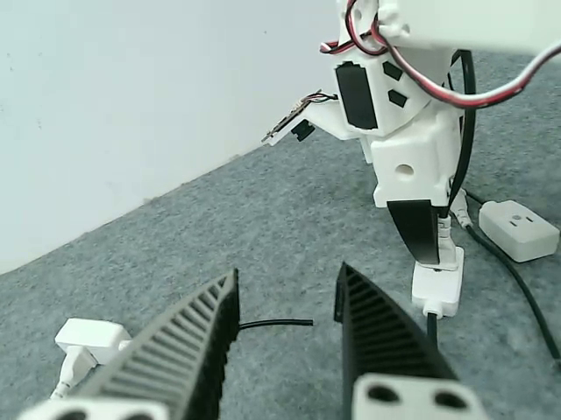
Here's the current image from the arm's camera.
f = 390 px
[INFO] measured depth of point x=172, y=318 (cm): 10
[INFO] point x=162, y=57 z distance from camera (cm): 42
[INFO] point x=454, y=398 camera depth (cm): 7
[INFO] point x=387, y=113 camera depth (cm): 20
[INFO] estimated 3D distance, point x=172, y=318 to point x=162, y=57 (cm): 38
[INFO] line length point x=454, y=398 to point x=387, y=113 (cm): 15
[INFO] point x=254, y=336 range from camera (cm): 28
